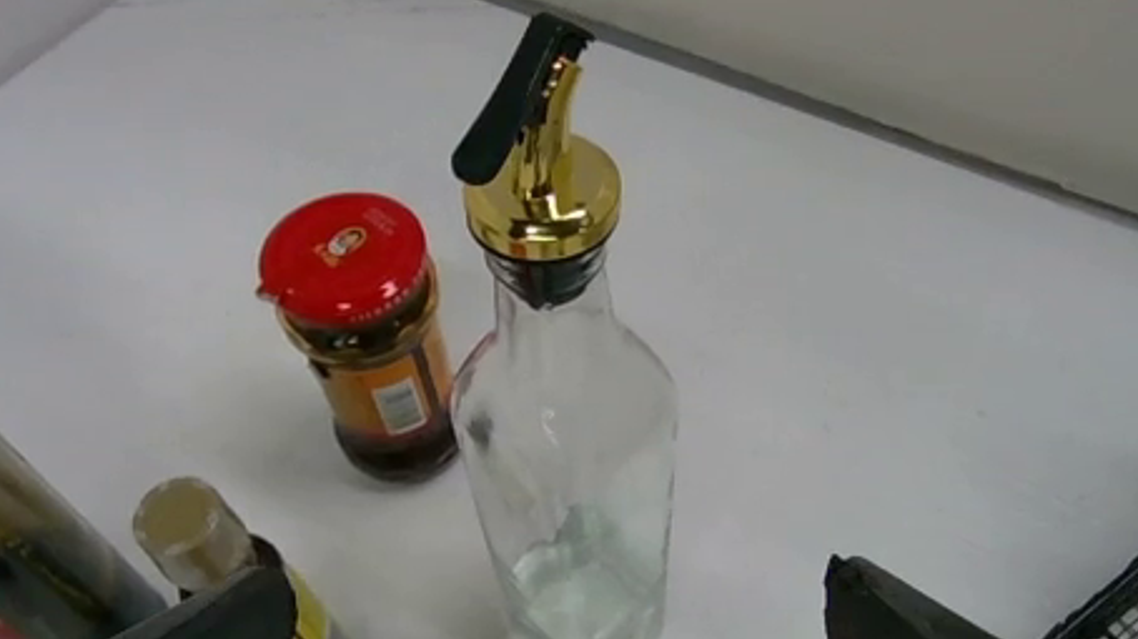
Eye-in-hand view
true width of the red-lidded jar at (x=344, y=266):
2 inches
